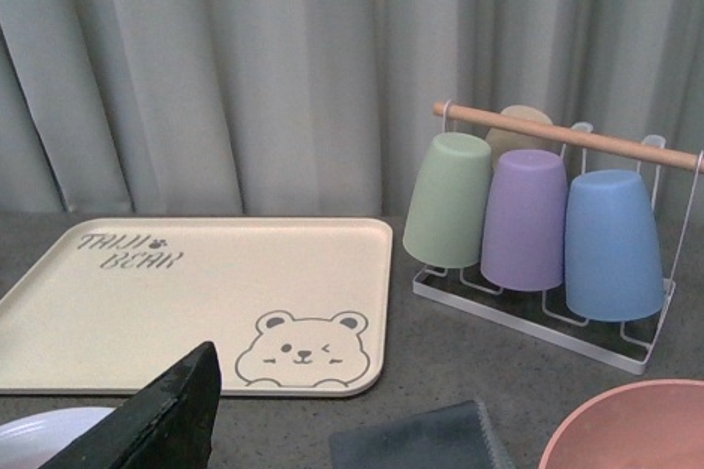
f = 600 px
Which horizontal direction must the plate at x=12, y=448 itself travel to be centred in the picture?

right

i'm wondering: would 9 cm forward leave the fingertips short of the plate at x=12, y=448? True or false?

true

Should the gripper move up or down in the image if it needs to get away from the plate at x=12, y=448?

up

